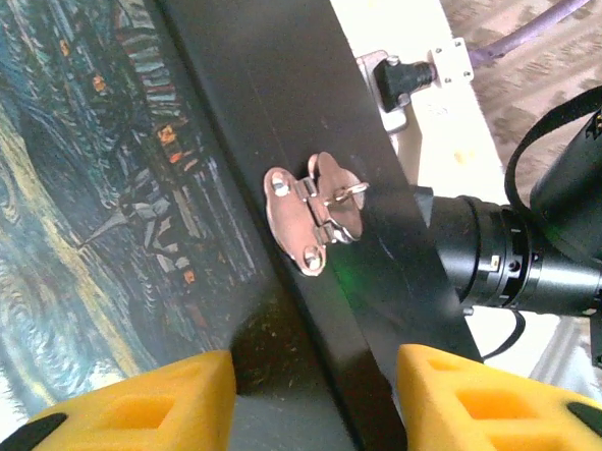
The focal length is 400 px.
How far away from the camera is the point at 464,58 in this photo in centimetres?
18.0

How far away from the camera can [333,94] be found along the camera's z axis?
0.355ft

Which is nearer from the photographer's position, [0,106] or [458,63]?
[0,106]

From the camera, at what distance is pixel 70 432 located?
6.0cm

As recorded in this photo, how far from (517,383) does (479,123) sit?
0.632 m

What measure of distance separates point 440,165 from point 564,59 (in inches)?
11.41

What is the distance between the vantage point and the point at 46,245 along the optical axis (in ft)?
0.384

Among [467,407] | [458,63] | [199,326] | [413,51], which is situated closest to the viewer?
[467,407]

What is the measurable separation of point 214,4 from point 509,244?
0.171 meters

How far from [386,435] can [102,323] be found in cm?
8.2

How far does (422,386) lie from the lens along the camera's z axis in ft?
0.238

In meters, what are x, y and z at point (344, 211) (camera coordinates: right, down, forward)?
(0.011, -0.003, 0.096)

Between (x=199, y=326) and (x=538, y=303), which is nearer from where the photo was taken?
(x=199, y=326)

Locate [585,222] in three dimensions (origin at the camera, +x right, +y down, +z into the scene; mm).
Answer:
(116, -1, 159)

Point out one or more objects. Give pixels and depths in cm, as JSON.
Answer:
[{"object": "box", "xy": [263, 56], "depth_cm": 8.8}]

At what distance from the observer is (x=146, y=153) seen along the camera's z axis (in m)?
0.084

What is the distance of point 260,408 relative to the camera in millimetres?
90

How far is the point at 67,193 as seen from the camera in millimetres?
103
